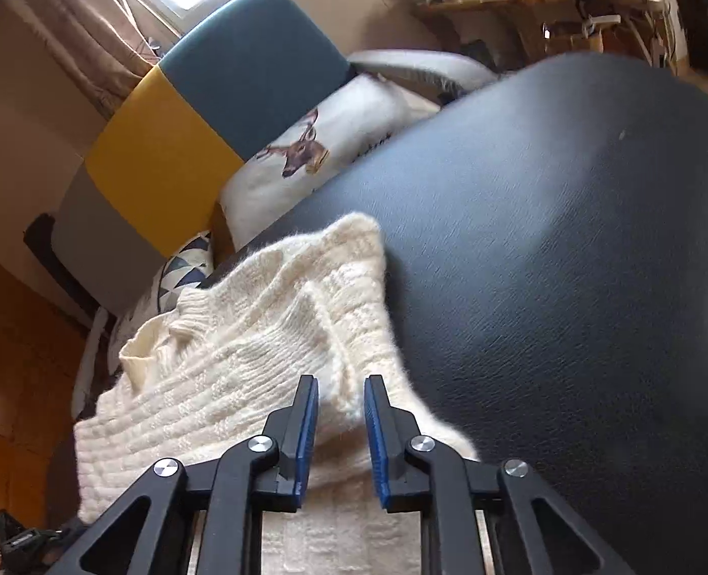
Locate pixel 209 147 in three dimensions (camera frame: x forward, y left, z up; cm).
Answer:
(70.9, 37.7, 37.6)

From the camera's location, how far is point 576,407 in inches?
3.91

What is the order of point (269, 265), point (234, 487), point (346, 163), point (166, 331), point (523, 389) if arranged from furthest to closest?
point (346, 163), point (166, 331), point (269, 265), point (523, 389), point (234, 487)

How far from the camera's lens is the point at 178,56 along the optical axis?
564 millimetres

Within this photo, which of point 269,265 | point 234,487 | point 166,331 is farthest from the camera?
point 166,331

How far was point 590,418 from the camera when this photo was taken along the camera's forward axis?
0.305 feet

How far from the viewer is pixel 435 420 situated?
13.1 cm

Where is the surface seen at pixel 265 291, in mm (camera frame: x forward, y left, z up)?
(216, 63, -3)

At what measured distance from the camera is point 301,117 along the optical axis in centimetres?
71.7

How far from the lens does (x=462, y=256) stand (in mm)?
174

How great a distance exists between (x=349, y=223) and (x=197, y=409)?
0.167m

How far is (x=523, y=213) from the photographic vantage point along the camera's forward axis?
0.541 feet

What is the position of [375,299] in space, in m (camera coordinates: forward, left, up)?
(0.165, -0.011, -0.006)

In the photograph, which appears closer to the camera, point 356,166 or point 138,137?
point 356,166

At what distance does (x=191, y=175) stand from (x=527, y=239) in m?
0.843

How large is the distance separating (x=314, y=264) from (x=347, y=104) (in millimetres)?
541

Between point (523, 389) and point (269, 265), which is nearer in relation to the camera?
point (523, 389)

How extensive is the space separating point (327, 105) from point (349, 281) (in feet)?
1.989

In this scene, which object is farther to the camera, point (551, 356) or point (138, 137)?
point (138, 137)

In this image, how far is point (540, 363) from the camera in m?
0.119

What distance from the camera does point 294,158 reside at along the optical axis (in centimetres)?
59.3

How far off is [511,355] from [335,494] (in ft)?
0.336

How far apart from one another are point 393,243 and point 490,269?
0.072m
